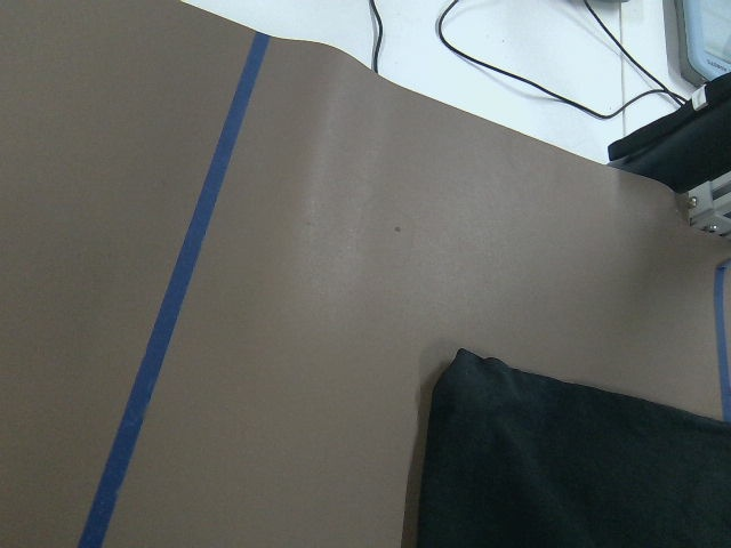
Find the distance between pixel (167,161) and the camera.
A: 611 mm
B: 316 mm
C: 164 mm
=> B
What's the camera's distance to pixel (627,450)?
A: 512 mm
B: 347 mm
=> B
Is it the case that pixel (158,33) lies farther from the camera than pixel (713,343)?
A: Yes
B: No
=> B
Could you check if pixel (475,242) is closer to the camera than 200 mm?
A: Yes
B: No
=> B
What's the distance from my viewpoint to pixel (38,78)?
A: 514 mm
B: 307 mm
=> B
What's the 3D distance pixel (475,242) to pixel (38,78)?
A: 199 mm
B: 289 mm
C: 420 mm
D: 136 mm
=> B
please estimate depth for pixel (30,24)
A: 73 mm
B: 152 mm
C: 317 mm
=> C
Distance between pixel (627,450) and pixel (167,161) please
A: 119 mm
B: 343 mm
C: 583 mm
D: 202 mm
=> B
